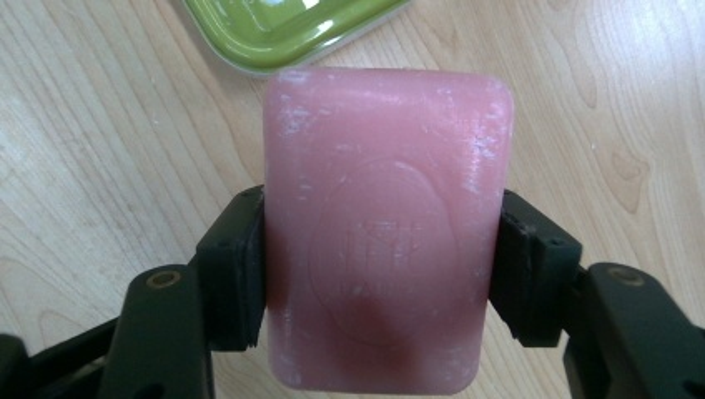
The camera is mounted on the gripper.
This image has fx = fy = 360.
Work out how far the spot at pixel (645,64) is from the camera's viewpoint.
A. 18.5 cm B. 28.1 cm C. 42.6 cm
A
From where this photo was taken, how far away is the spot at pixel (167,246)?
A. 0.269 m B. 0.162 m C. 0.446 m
B
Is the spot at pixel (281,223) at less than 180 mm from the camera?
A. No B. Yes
B
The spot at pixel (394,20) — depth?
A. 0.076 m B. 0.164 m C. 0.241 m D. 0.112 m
B
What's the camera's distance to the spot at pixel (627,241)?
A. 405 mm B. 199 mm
B
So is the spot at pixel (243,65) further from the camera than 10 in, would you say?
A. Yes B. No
B
